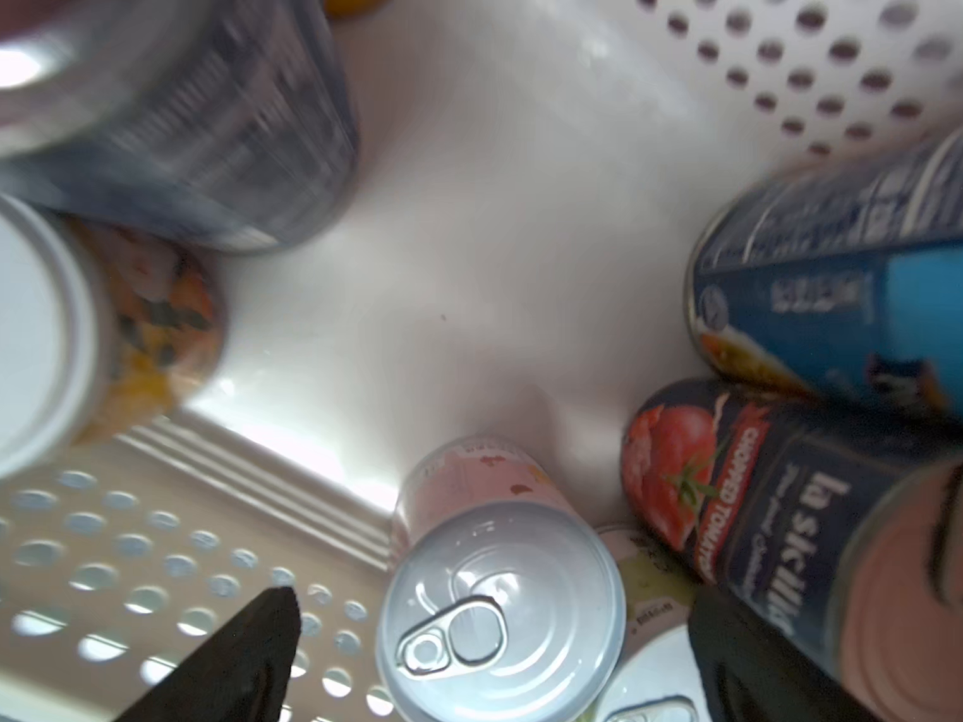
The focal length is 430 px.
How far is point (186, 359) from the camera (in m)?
0.139
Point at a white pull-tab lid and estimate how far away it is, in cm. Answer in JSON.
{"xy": [502, 622], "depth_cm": 12.1}
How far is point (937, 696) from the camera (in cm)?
9.9
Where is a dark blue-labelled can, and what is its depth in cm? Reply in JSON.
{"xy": [897, 280], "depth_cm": 10.3}
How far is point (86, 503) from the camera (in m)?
0.138
